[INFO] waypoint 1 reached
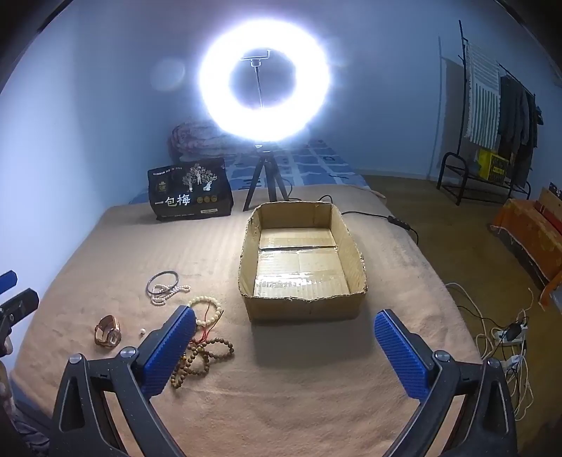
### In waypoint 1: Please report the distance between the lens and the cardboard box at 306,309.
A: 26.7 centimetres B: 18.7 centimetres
A

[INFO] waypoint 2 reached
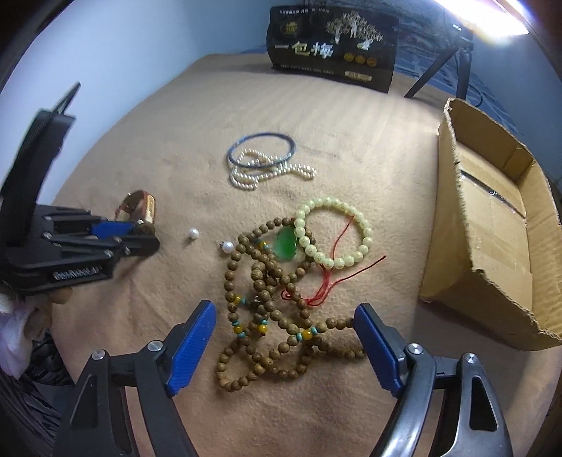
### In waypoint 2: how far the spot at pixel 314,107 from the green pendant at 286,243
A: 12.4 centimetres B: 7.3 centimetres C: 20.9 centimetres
C

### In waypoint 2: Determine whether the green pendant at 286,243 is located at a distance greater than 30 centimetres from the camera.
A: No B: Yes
A

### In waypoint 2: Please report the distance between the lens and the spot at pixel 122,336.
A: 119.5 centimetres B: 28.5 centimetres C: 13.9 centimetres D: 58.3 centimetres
C

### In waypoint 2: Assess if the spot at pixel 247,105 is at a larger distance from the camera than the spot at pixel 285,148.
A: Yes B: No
A

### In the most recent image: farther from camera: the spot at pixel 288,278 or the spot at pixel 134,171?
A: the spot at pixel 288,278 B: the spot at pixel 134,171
B

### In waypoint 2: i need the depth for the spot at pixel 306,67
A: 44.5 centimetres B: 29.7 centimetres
B

